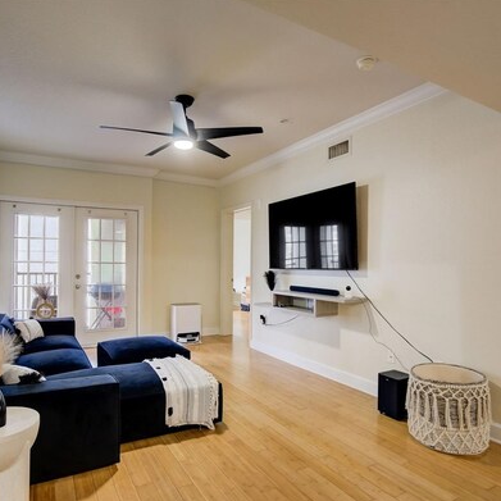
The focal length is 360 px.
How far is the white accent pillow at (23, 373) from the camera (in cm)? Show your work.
Edge pixels: (1, 377), (43, 375)
Actual size ≈ 24.5 cm
Size in the image = √((43 - 1)² + (377 - 375)²) = 42 px
Depth = focal length × actual size / size in the image = 360 × 24.5 / 42 = 210.0 cm
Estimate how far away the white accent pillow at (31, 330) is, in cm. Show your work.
Edge pixels: (16, 319), (26, 343)
Actual size ≈ 26.6 cm
Size in the image = √((26 - 16)² + (343 - 319)²) = 26 px
Depth = focal length × actual size / size in the image = 360 × 26.6 / 26 = 368.3 cm
